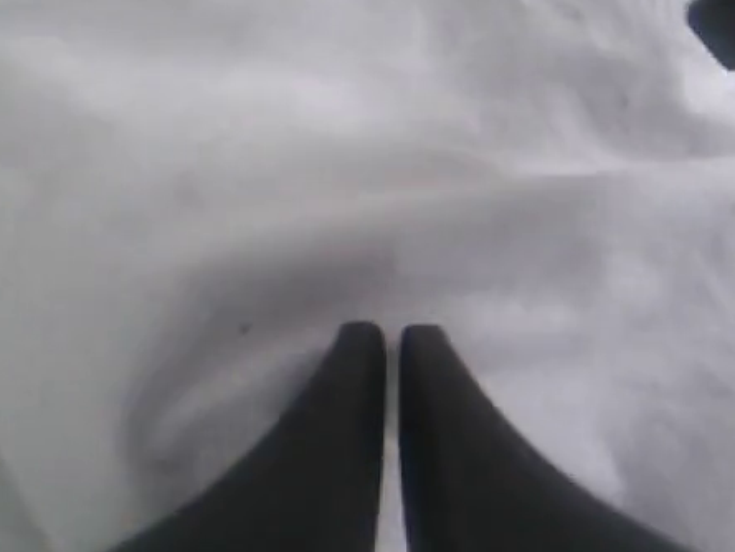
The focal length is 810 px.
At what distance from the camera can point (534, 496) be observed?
0.235ft

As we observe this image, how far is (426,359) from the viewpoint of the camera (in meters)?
0.104

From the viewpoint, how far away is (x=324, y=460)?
0.261 ft

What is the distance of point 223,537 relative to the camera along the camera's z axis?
6.5 cm

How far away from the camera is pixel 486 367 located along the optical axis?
0.160 meters

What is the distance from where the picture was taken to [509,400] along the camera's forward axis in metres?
0.161

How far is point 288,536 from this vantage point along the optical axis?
0.065m

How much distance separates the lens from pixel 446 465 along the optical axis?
0.079 meters

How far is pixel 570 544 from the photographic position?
0.205 ft
